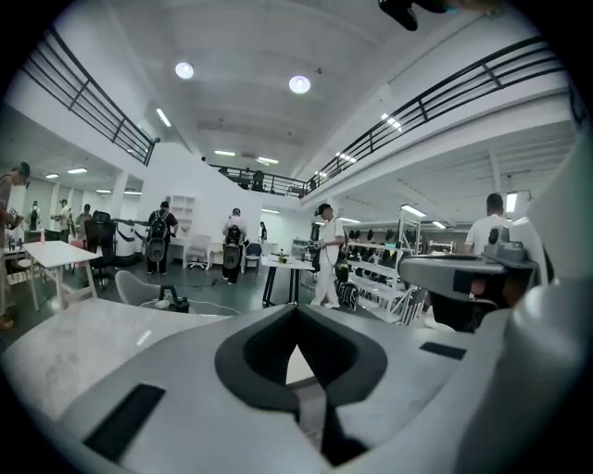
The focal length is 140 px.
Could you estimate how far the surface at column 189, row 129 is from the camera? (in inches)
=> That's 175.0in.
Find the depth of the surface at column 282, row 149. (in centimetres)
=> Roughly 685.6cm from the viewpoint.
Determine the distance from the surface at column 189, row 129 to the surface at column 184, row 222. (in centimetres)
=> approx 488.9cm
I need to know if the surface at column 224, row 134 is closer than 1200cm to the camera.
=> Yes.
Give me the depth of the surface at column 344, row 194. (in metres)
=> I'd estimate 3.461m.
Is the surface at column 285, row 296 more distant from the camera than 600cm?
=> No.
